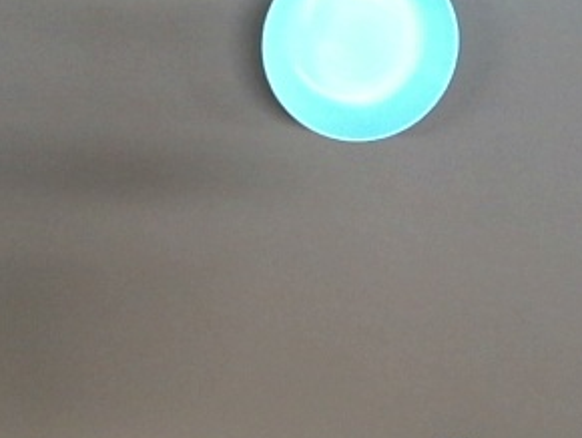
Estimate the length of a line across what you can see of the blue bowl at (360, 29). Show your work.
True size ≈ 12.0 cm
Edge pixels: (263, 44), (458, 44)
Size in pixels = 458 - 263 = 195 px
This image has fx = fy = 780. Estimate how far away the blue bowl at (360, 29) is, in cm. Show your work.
Distance from the camera = focal length * true size / size in pixels = 780 * 12.0 / 195 = 48.0 cm
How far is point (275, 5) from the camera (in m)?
0.469
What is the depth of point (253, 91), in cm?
52.7
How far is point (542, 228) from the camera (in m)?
0.548
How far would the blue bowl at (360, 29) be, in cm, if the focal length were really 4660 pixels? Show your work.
Distance from the camera = focal length * true size / size in pixels = 4660 * 12.0 / 195 = 286.8 cm
